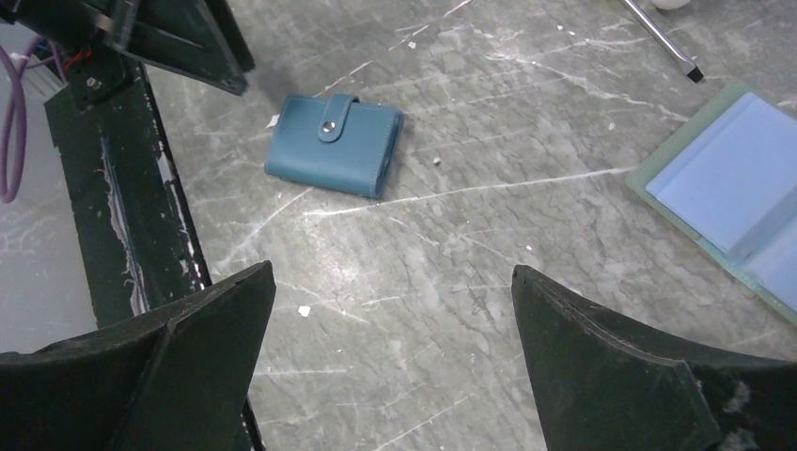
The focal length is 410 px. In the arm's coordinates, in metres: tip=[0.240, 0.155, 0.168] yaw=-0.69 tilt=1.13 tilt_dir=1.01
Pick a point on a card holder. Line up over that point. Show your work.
Card holder: pixel (335, 133)
Spot straight below the gripper: (456, 299)
Error right in the image ≈ -0.090 m
Error up in the image ≈ 0.132 m
Image right, in the arm's axes = (cos(yaw), sin(yaw)) = (cos(-0.69), sin(-0.69)) = (0.771, -0.637)
Image up, in the arm's axes = (-sin(yaw), cos(yaw)) = (0.637, 0.771)
Move = error right × image right + error up × image up = -0.090 × (0.771, -0.637) + 0.132 × (0.637, 0.771) = (0.015, 0.159) m
Target = tip + move = (0.240, 0.155) + (0.015, 0.159) = (0.255, 0.314) m
Distance to move = √(0.015² + 0.159²) = 0.160 m
Already lined up (within 0.02 m)? 0.160 ≥ 0.02, so no
